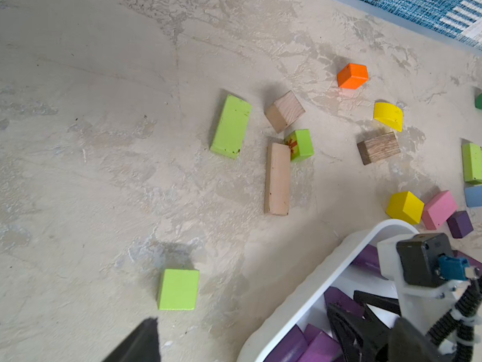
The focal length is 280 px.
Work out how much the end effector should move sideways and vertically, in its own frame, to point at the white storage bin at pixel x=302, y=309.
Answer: To line the gripper up with the white storage bin at pixel x=302, y=309 in its own frame, it should move 2.2 cm to the right and 11.9 cm down.
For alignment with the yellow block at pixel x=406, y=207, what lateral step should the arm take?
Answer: Roughly 16.3 cm to the right for the yellow block at pixel x=406, y=207.
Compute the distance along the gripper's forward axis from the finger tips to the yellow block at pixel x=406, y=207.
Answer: About 23.4 cm.
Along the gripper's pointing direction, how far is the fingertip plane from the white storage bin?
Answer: 10.1 cm from the fingertips.
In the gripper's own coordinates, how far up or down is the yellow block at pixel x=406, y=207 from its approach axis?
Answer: In the gripper's frame, the vertical correction needed to align with the yellow block at pixel x=406, y=207 is 11.2 cm down.
